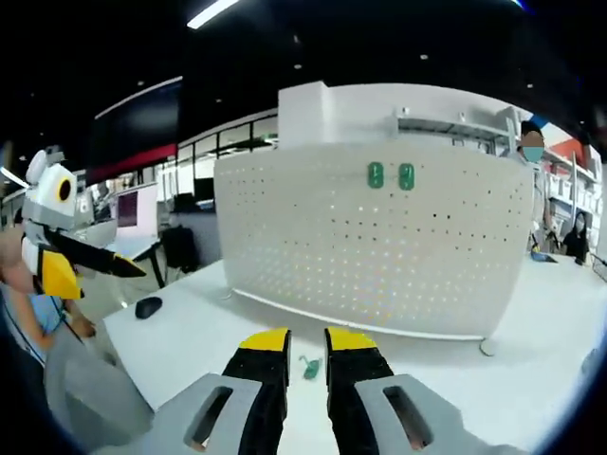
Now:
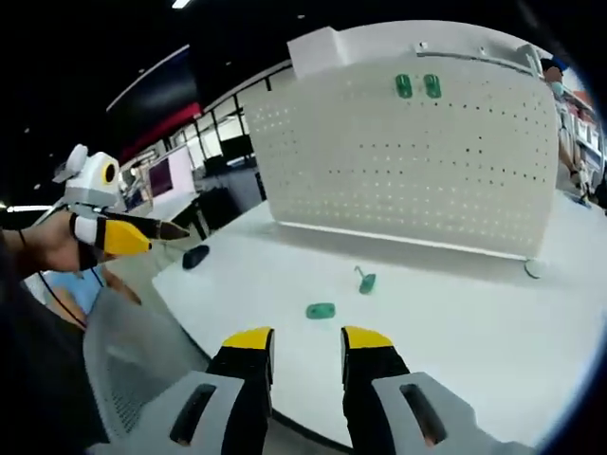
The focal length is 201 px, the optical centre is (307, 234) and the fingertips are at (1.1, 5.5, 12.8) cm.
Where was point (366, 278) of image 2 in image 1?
[311, 364]
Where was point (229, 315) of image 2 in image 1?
[176, 379]
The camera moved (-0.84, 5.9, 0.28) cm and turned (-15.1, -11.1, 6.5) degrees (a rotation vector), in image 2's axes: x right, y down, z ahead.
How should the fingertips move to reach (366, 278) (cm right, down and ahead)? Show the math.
In image 1: (311, 364)
Lens distortion: too large to triangulate
Estimated depth ≈ 32.7 cm
Right of the camera ≈ 10.1 cm
Down from the camera ≈ 7.4 cm
Offset = (right, down, depth) − fingertips = (10.1, 7.4, 32.7) − (1.1, 5.5, 12.8) = (9.0, 1.9, 19.9) cm
Between the fingers? no
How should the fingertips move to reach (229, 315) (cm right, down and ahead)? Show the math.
In image 1: (176, 379)
Lens distortion: too large to triangulate
Estimated depth ≈ 32.0 cm
Right of the camera ≈ -13.9 cm
Down from the camera ≈ 14.4 cm
Offset = (right, down, depth) − fingertips = (-13.9, 14.4, 32.0) − (1.1, 5.5, 12.8) = (-15.0, 8.9, 19.2) cm
Between the fingers? no
